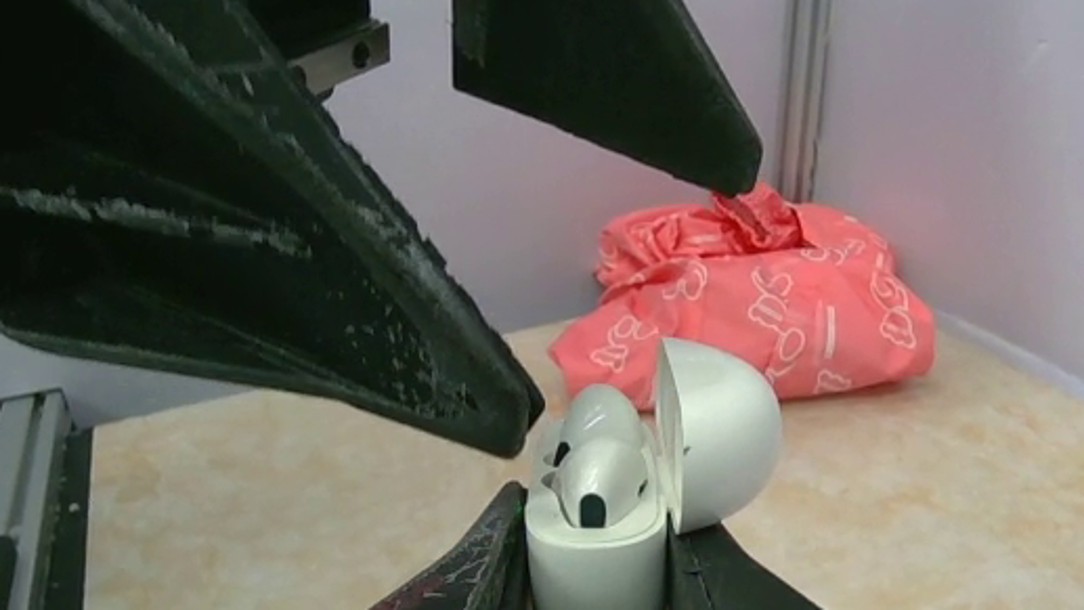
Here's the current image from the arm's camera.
Give me the depth of the white earbud near [600, 476]. (in cm) Reply in plain English.
The white earbud near [600, 476] sits about 11.6 cm away.

Could you tell me the width of the white earbud near [600, 476], in cm? Reply in plain English.
Something like 1.3 cm.

Based on this photo, what's the distance between the white earbud near [600, 476] and the white charging case near [711, 445], in cm? Reply in plain English.
Straight line: 1.7 cm.

